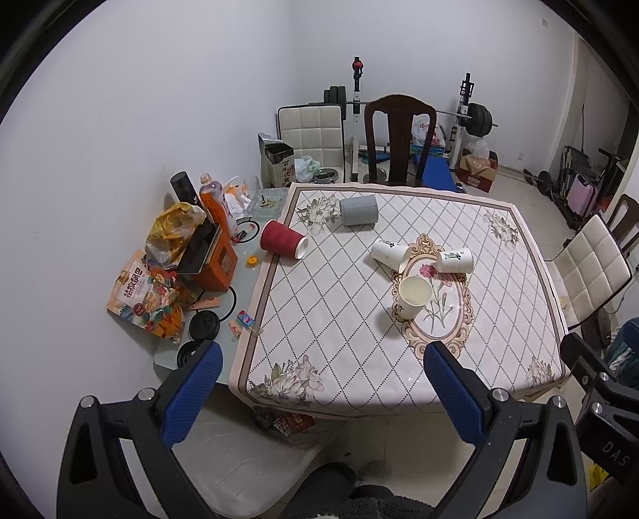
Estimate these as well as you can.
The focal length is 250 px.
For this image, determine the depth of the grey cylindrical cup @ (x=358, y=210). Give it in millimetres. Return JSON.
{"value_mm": 673}

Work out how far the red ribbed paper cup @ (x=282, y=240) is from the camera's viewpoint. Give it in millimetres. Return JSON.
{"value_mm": 630}

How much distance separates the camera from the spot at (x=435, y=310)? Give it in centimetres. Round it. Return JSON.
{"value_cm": 55}

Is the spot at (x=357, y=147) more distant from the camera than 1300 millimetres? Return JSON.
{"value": true}

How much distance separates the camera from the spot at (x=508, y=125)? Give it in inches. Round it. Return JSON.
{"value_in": 70}

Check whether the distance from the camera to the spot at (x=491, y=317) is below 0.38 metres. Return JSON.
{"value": false}

